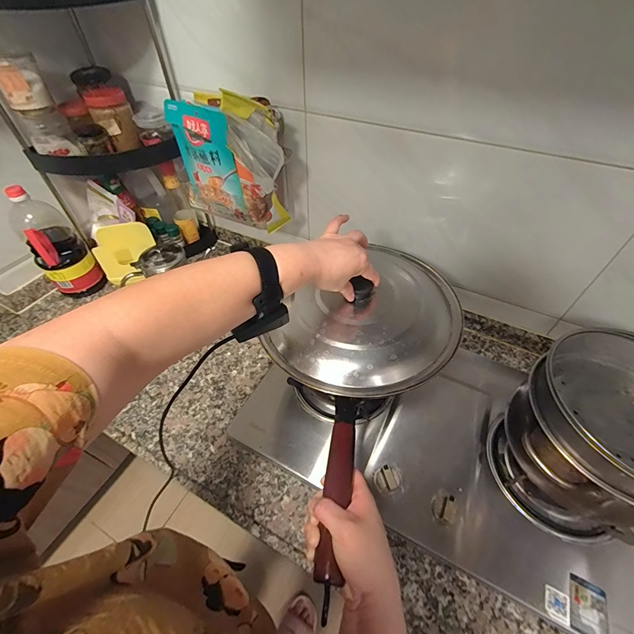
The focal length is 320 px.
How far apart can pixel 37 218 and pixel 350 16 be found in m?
0.797

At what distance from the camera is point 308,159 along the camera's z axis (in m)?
0.716

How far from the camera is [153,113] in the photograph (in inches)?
29.00

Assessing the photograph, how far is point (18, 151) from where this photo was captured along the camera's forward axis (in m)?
0.757

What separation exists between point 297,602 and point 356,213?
1.260m

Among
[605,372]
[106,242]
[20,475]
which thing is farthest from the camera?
[106,242]

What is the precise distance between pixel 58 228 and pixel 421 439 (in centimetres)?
98.9

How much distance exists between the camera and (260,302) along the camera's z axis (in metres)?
0.329

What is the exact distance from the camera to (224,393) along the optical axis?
0.680 meters

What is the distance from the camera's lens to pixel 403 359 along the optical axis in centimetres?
43.9

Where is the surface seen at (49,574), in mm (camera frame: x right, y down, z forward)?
(-146, 141, 175)

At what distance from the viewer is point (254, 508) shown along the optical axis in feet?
1.772

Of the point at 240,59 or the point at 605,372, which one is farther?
the point at 240,59

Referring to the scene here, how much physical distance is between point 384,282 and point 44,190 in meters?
0.926

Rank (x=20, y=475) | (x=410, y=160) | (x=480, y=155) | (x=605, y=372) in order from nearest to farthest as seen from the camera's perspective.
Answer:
1. (x=20, y=475)
2. (x=605, y=372)
3. (x=480, y=155)
4. (x=410, y=160)

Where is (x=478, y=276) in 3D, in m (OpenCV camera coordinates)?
(0.354, -0.089, 0.705)

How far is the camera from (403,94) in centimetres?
60.5

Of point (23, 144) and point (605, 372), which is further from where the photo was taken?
point (23, 144)

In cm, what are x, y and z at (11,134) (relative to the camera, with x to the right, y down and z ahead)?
(-69.3, -41.3, 72.9)

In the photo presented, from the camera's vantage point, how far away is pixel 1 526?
17.2 cm

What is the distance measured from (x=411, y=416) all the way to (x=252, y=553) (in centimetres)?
99.1

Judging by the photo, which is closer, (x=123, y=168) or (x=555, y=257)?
(x=555, y=257)

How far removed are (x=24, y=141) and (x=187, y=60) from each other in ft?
1.392
